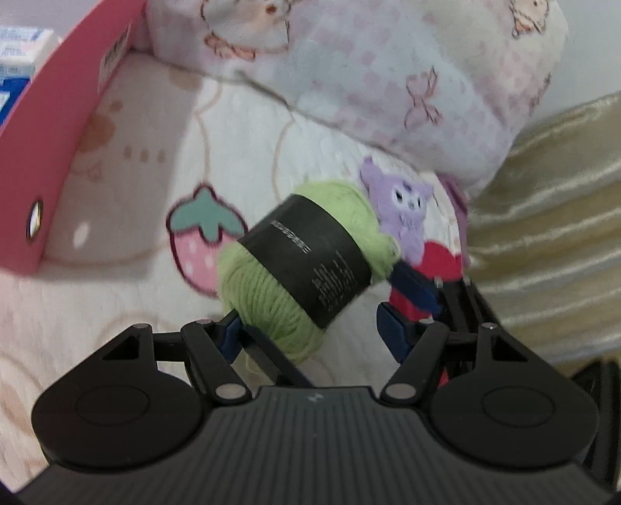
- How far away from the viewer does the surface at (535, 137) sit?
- approximately 57.4 cm
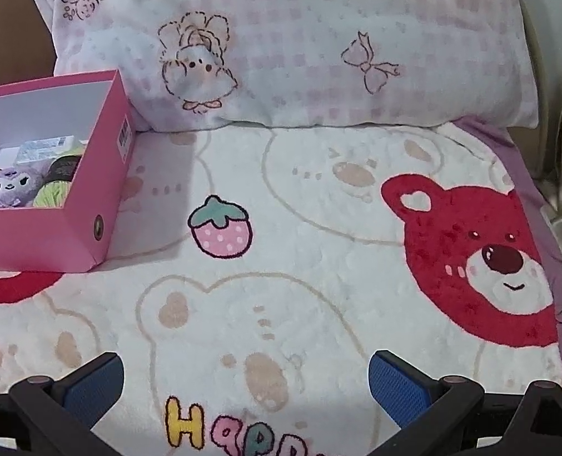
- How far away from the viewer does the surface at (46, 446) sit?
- approximately 5.9 cm
